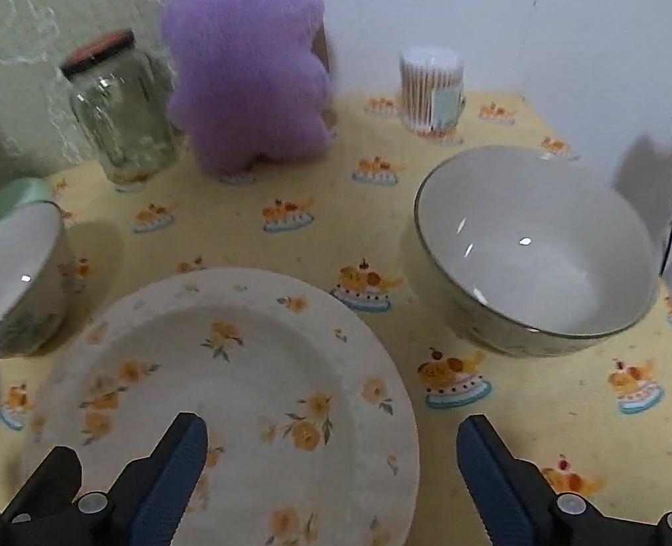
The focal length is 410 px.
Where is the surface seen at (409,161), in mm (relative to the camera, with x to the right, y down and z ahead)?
(60, -93, 327)

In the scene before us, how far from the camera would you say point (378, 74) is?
15.60 inches

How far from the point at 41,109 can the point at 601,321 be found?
1.796 feet

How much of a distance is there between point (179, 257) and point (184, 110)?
12.7 centimetres

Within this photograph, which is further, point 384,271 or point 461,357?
point 384,271

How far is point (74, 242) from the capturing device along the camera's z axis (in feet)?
1.034

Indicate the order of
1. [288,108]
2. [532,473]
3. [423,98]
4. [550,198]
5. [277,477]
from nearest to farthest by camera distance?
[532,473], [277,477], [550,198], [288,108], [423,98]

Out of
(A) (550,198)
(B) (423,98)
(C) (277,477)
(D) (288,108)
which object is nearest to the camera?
(C) (277,477)

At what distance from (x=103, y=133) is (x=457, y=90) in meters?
0.311

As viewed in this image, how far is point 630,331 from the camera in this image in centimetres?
20.8

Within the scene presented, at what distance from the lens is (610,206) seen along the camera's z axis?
18.7 cm

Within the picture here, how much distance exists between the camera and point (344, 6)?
339 mm

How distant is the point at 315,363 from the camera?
190mm

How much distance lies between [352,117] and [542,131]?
0.189m

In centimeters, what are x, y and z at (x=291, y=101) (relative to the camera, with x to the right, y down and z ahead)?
(-3.4, -13.3, 29.5)

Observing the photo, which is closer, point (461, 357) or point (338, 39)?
point (461, 357)

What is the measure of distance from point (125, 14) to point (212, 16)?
0.136 meters

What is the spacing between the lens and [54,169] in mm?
415

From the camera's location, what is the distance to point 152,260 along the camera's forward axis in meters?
0.284

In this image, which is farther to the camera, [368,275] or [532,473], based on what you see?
[368,275]

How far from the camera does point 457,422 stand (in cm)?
18.8

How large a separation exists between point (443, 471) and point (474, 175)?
0.154m

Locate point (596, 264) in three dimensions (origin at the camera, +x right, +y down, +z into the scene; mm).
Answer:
(144, -8, 194)
